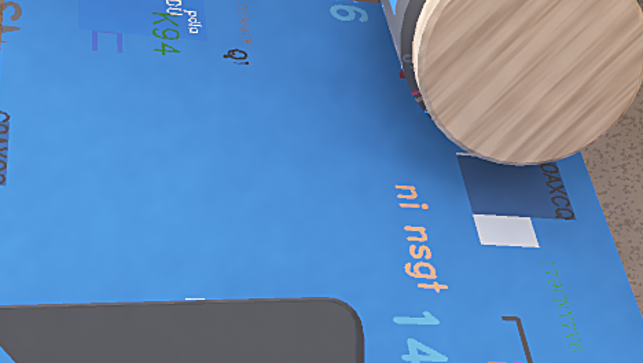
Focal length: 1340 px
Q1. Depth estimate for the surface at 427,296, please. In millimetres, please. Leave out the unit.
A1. 412

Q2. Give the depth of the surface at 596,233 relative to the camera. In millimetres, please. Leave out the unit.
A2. 450

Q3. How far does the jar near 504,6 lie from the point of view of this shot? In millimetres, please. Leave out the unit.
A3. 402

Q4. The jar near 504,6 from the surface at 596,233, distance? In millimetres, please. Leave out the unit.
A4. 93

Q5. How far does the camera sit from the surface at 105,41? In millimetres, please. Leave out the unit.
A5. 465

